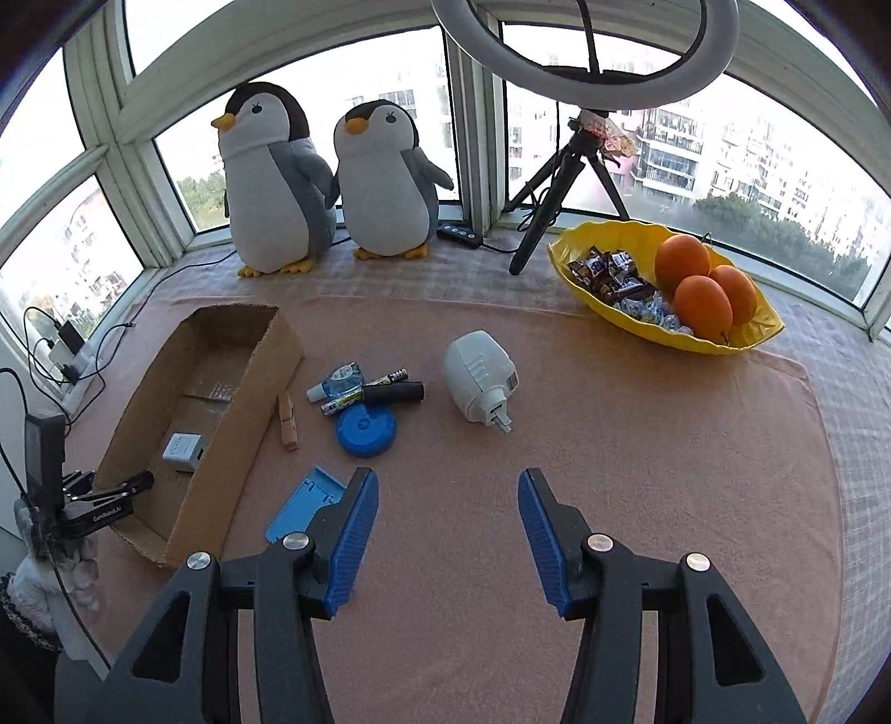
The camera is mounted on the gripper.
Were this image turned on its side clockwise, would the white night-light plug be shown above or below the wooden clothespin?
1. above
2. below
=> 2
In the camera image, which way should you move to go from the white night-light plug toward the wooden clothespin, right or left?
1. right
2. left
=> 2
